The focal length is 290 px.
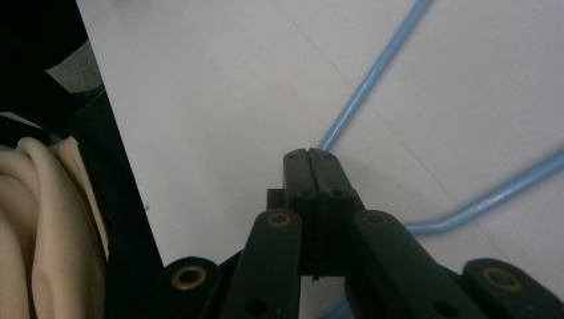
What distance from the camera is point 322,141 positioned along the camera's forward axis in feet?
0.384

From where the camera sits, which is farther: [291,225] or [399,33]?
[399,33]

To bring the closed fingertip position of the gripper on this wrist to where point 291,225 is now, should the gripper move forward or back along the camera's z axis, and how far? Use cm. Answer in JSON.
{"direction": "back", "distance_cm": 4.7}

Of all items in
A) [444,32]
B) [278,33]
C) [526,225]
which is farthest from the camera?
[278,33]

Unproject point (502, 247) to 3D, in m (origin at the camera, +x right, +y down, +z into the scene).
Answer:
(0.067, 0.027, 0.087)

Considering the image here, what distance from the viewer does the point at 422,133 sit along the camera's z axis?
10.5 cm

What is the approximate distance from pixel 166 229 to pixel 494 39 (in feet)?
0.503

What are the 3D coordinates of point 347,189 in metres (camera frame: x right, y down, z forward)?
(0.017, 0.008, 0.076)

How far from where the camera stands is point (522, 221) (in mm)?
87

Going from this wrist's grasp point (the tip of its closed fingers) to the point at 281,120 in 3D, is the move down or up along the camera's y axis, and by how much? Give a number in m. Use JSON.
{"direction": "up", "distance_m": 0.023}

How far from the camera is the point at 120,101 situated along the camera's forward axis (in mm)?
167

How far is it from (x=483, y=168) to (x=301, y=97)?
73mm

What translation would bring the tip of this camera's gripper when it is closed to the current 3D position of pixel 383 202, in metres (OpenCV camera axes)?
(0.027, 0.009, -0.010)

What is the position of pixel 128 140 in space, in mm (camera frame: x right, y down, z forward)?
(-83, -10, 156)

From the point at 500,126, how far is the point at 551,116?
14 millimetres

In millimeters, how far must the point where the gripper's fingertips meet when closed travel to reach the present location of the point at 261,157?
23

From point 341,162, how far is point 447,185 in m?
0.037

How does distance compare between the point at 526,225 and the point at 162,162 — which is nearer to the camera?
the point at 526,225

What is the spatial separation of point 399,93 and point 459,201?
45mm

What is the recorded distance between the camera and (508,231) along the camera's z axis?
0.287 feet

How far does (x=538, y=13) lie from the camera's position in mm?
103

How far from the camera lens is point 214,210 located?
12.5 cm

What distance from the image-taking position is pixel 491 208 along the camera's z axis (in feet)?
0.298

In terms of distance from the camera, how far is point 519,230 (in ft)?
0.285

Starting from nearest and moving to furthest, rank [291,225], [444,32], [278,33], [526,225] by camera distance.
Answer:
[291,225]
[526,225]
[444,32]
[278,33]

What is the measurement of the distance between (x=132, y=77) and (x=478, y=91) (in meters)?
0.173
